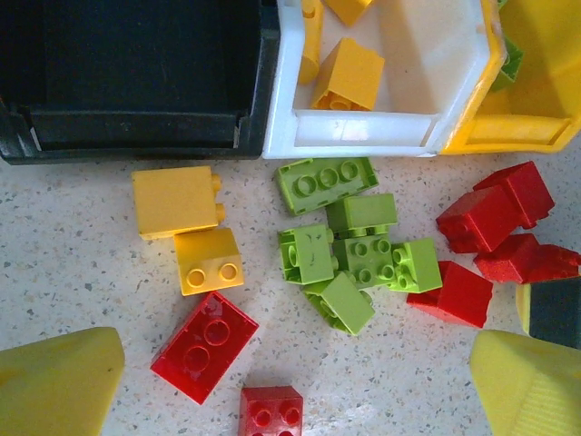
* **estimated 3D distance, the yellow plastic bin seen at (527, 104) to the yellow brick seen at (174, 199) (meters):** 0.286
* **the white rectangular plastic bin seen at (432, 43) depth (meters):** 0.219
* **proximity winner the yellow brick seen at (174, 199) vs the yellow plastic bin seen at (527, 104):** yellow brick
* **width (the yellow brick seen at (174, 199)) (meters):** 0.038
